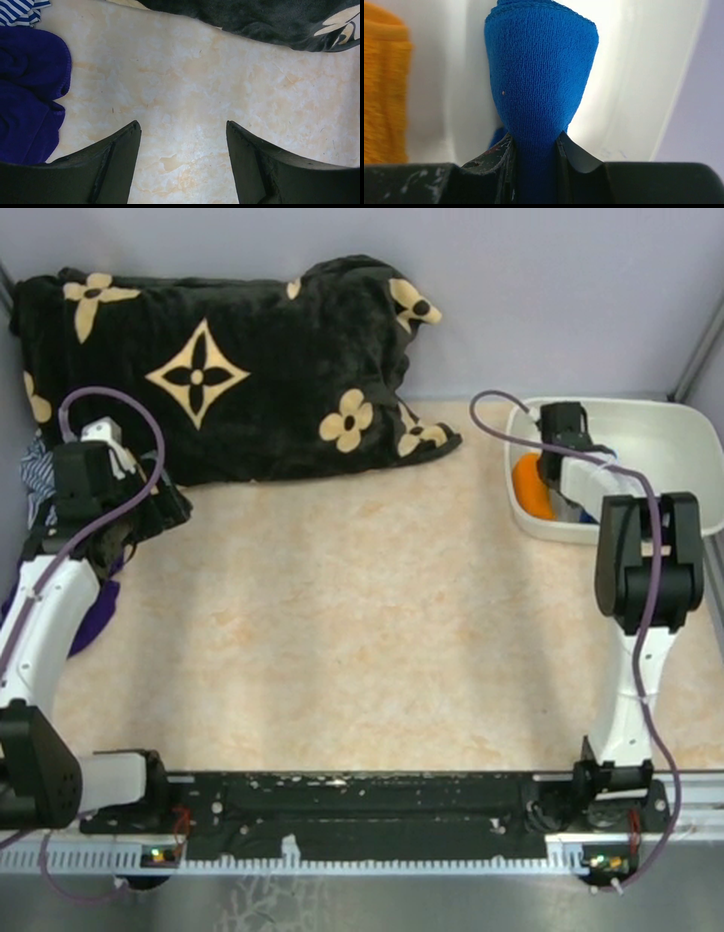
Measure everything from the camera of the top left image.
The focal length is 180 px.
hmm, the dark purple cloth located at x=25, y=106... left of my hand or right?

left

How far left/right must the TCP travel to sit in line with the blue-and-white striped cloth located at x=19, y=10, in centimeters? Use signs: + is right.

-20.1

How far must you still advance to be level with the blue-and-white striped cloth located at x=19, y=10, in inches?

5.8

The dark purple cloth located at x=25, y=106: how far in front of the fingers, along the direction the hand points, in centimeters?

6.2

